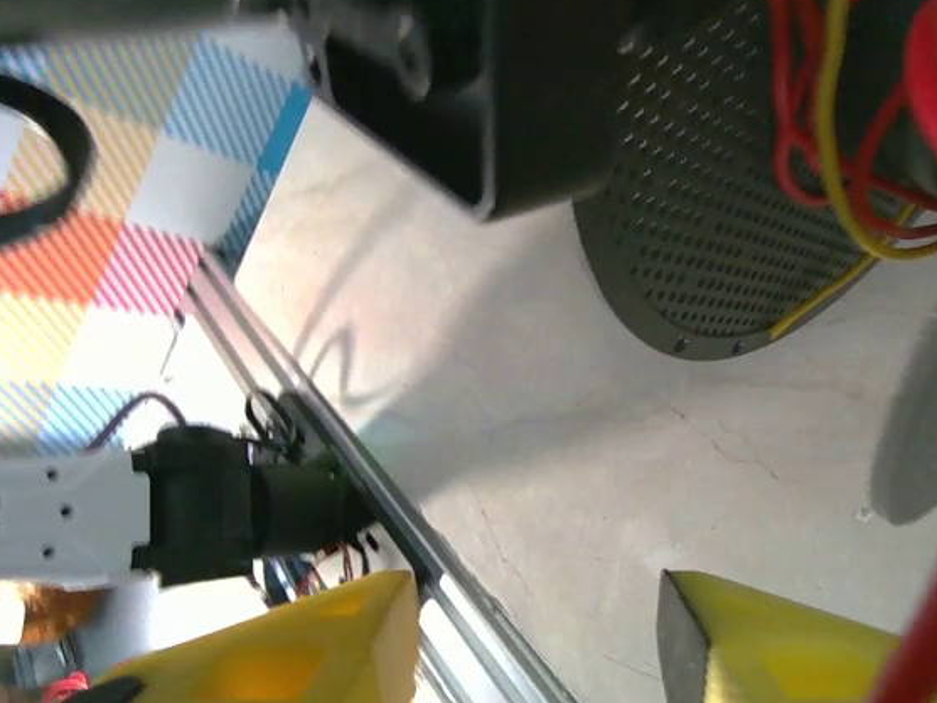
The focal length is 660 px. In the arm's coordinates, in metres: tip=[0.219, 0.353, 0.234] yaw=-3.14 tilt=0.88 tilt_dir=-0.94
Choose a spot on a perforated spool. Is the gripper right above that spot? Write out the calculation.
Perforated spool: at (701, 255)
Spot straight below the gripper: (851, 532)
Offset right in the image ≈ 0.007 m, after correcting for the viewing angle (in raw pixels, the point is left of the landing spot)
Offset up in the image ≈ 0.067 m
Image right, in the arm's axes = (cos(yaw), sin(yaw)) = (cos(-3.14), sin(-3.14)) = (-1.000, -0.002)
Image up, in the arm's axes = (-sin(yaw), cos(yaw)) = (0.002, -1.000)
Move = offset right × image right + offset up × image up = 0.007 × (-1.000, -0.002) + 0.067 × (0.002, -1.000) = (-0.007, -0.067) m
Target = tip + move = (0.219, 0.353) + (-0.007, -0.067) = (0.212, 0.286) m
Length of the move = √((-0.007)² + (-0.067)²) = 0.067 m
Lined up (within 0.02 m)? 0.067 ≥ 0.02, so no
